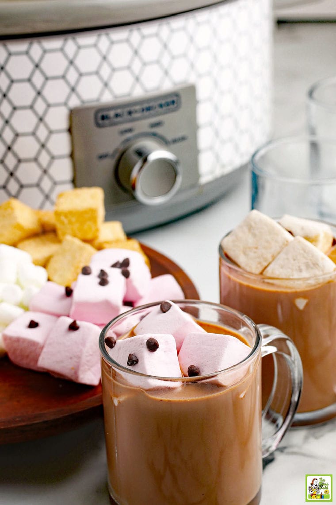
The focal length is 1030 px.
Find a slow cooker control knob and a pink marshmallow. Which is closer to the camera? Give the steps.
Slow cooker control knob: pixel (148, 172), depth ≈ 74.4 cm
Pink marshmallow: pixel (148, 359), depth ≈ 50.0 cm
Depths: 50.0 < 74.4
Closer: pink marshmallow
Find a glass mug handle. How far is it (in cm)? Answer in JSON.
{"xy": [288, 388], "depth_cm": 57.4}
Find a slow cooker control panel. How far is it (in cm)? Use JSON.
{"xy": [138, 147], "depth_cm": 73.6}
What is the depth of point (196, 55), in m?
0.74
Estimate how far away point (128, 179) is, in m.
0.74
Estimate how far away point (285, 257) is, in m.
0.57
